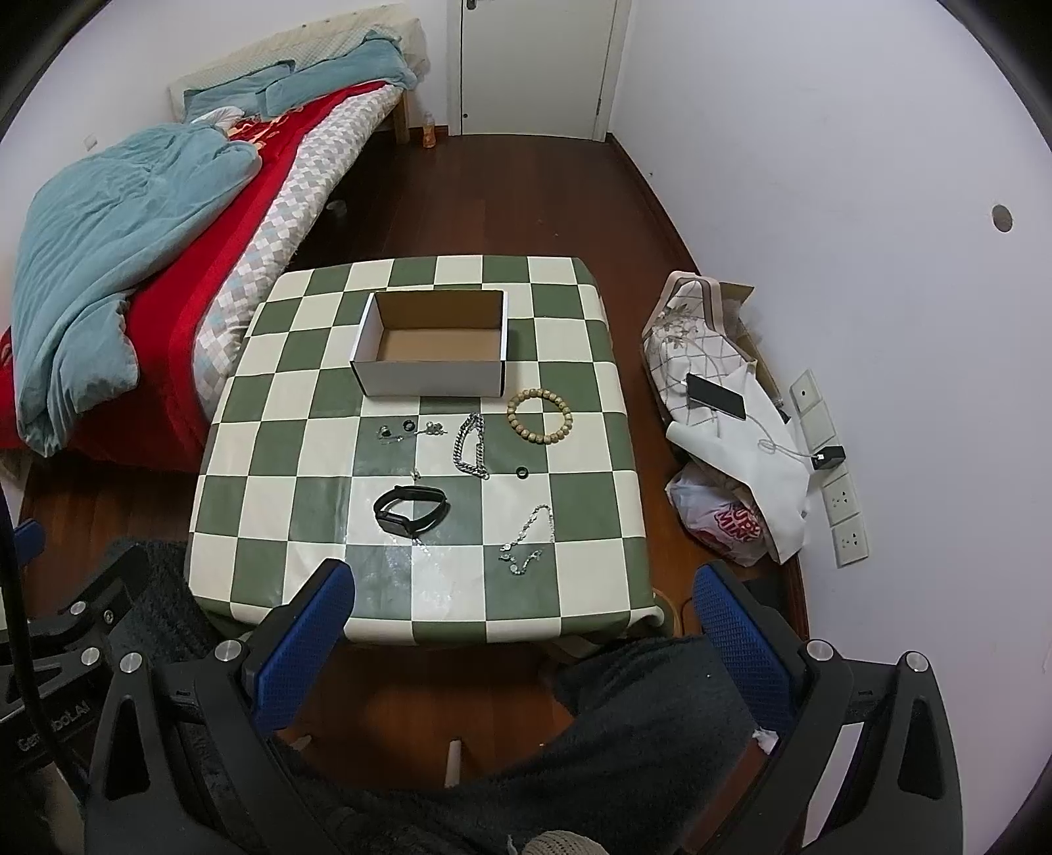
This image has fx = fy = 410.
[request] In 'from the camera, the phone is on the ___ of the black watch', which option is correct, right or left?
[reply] right
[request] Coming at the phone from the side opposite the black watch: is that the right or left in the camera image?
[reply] right
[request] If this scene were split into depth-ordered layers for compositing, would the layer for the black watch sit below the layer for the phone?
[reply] no
